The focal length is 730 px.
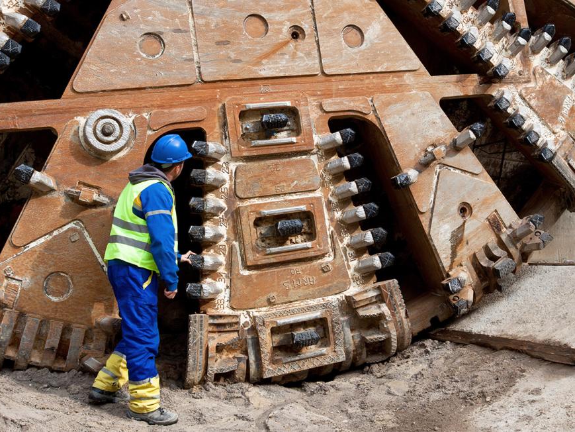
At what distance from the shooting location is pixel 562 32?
6.17m

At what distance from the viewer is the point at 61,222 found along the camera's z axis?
4.24 meters

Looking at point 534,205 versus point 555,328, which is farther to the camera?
point 534,205

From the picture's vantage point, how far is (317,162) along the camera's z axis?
471 centimetres

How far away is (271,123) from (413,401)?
1.86m

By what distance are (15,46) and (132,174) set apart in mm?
1109

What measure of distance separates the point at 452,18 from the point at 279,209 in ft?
6.33

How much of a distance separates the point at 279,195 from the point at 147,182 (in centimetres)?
100

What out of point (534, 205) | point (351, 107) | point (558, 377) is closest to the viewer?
point (558, 377)

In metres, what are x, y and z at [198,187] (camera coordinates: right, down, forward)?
(-0.60, -0.19, 4.94)

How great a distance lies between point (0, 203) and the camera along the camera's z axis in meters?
5.32

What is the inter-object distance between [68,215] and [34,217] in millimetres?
196

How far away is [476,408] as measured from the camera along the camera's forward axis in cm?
394

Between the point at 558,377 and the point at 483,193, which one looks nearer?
the point at 558,377

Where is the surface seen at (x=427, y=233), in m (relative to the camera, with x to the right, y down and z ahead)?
(0.94, 0.12, 4.95)

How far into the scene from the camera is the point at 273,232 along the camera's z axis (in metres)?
4.50

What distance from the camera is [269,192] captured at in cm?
455

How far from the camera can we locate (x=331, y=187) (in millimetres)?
4716

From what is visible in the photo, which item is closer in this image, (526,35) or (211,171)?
(211,171)

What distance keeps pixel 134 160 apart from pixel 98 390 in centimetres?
137

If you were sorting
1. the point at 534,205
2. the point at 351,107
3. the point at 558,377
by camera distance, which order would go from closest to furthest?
the point at 558,377 → the point at 351,107 → the point at 534,205

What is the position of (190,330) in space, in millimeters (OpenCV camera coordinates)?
(-554, 653, 4123)

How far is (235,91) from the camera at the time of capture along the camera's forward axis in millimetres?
4643
